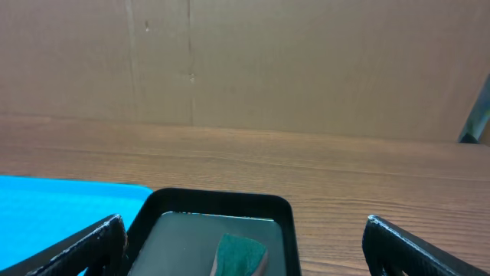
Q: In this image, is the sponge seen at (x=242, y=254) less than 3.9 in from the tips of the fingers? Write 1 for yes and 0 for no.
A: 0
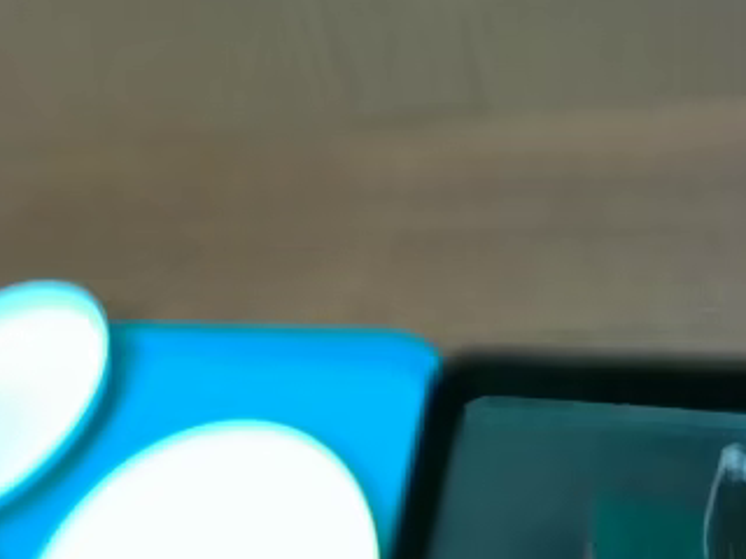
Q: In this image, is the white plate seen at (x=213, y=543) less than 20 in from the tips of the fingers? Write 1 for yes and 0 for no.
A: 1
